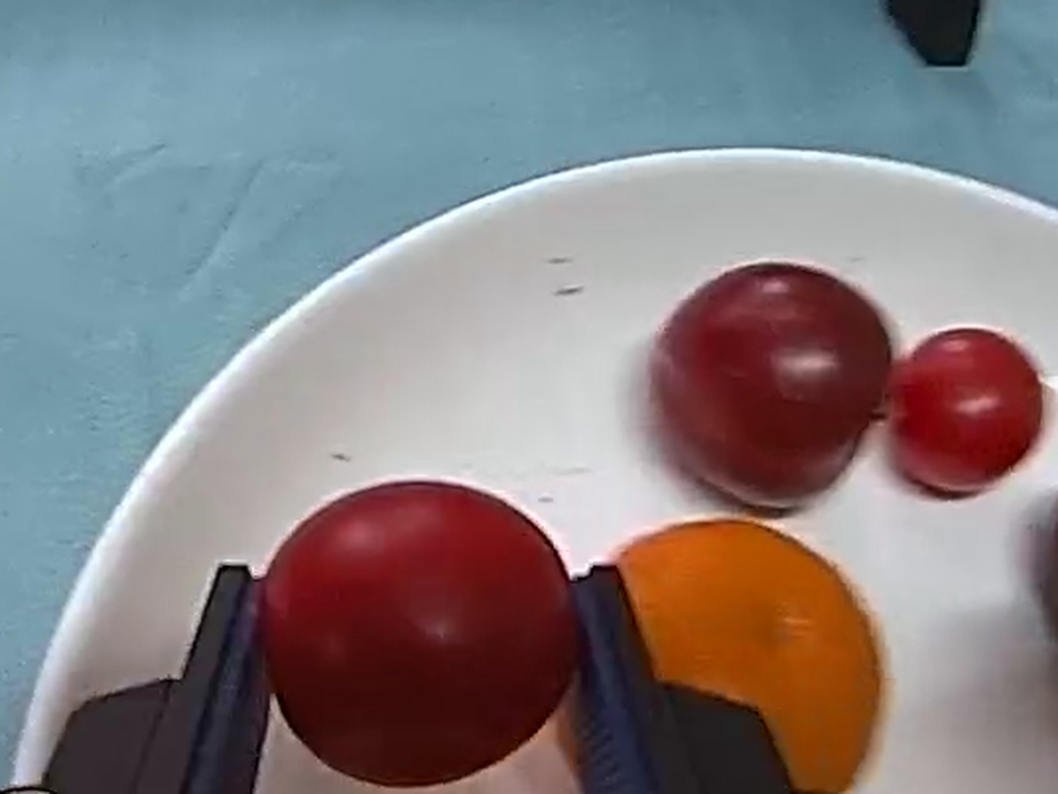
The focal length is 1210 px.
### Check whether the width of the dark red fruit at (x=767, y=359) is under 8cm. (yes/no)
Yes.

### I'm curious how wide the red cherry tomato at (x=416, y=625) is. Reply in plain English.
The width across the red cherry tomato at (x=416, y=625) works out to 2.8cm.

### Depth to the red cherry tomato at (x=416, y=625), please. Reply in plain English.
Relative to the camera, the red cherry tomato at (x=416, y=625) sits at a depth of 10.4cm.

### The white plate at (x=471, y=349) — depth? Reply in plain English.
The image puts the white plate at (x=471, y=349) at a depth of 19.5cm.

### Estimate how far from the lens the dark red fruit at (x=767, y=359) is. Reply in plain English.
The depth of the dark red fruit at (x=767, y=359) is 17.7cm.

